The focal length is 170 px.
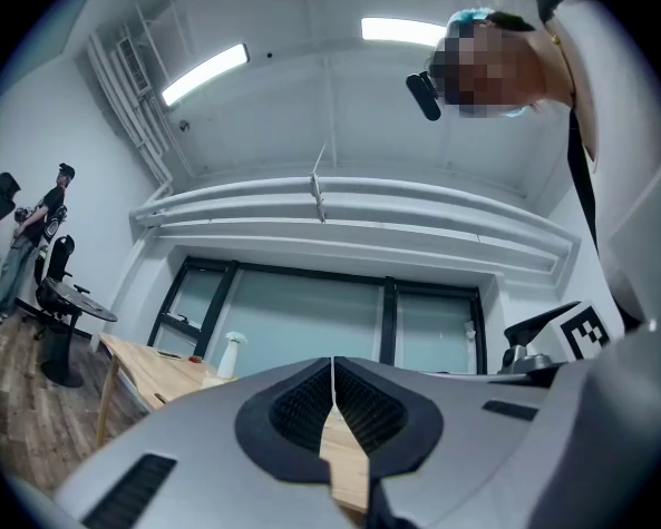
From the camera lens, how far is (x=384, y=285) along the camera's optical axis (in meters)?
1.455

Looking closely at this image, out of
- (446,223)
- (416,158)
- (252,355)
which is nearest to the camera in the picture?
(446,223)

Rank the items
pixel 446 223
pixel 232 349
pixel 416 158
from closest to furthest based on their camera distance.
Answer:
pixel 232 349 < pixel 446 223 < pixel 416 158

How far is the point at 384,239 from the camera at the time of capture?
53.34 inches

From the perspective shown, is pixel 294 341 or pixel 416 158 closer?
pixel 294 341

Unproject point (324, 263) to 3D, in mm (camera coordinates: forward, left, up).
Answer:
(1441, 48, 10)

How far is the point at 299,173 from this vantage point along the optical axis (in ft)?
6.182

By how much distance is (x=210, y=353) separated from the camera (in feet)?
4.197

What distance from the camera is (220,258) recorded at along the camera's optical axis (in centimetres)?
176.6

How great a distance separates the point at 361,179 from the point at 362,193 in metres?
0.084

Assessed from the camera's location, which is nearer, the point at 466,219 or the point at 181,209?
the point at 466,219

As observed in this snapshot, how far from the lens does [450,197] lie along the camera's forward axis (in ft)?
2.935

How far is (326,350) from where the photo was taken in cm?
125.1

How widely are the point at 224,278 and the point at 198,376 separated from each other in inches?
46.05

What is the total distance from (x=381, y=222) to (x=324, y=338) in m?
1.013

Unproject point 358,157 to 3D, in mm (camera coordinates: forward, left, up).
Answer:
(1827, -336, 1292)

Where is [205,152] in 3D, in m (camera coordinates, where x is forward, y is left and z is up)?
(1.956, 1.905, 1.754)

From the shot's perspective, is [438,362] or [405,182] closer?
[405,182]

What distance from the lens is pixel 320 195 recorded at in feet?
3.549

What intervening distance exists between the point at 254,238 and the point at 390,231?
1.227 meters

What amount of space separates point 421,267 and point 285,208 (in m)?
1.156

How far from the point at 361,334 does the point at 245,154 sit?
2.684 meters

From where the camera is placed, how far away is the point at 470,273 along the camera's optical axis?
1.150 m
